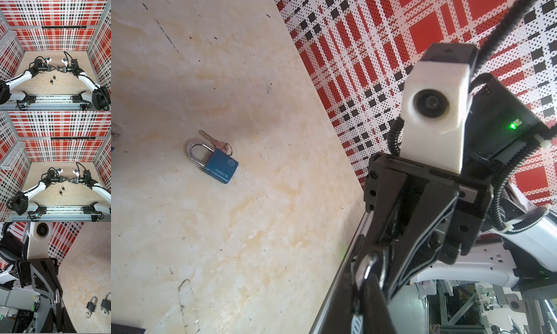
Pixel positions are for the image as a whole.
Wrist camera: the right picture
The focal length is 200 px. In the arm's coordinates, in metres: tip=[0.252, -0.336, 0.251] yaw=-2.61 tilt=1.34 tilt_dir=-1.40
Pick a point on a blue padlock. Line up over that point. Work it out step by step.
Blue padlock: at (217, 166)
Where the gripper would land: (151, 320)
Gap right in the picture ~ -0.018 m, ignoring height (the point only appears right of the landing spot because of the viewpoint)
Gap up in the picture ~ 0.164 m
Picture right, in the arm's axes = (cos(yaw), sin(yaw)) = (cos(-2.61), sin(-2.61)) = (-0.862, -0.507)
Picture up, in the arm's axes = (-sin(yaw), cos(yaw)) = (0.507, -0.862)
Move = gap right * picture right + gap up * picture up = -0.018 * (-0.862, -0.507) + 0.164 * (0.507, -0.862) = (0.099, -0.132) m
Goal = tip + move = (0.252, -0.336) + (0.099, -0.132) = (0.351, -0.468) m
Length of the move = sqrt(0.099**2 + (-0.132)**2) = 0.165 m
Lined up already (within 0.02 m)? 0.165 >= 0.02, so no
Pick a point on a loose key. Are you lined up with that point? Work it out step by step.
Loose key: at (213, 142)
Where the gripper would land: (151, 320)
Gap right in the picture ~ -0.036 m, ignoring height (the point only appears right of the landing spot because of the viewpoint)
Gap up in the picture ~ 0.200 m
Picture right, in the arm's axes = (cos(yaw), sin(yaw)) = (cos(-2.61), sin(-2.61)) = (-0.862, -0.507)
Picture up, in the arm's axes = (-sin(yaw), cos(yaw)) = (0.507, -0.862)
Move = gap right * picture right + gap up * picture up = -0.036 * (-0.862, -0.507) + 0.200 * (0.507, -0.862) = (0.132, -0.154) m
Goal = tip + move = (0.252, -0.336) + (0.132, -0.154) = (0.384, -0.490) m
Length of the move = sqrt(0.132**2 + (-0.154)**2) = 0.203 m
Lined up (within 0.02 m)? 0.203 >= 0.02, so no
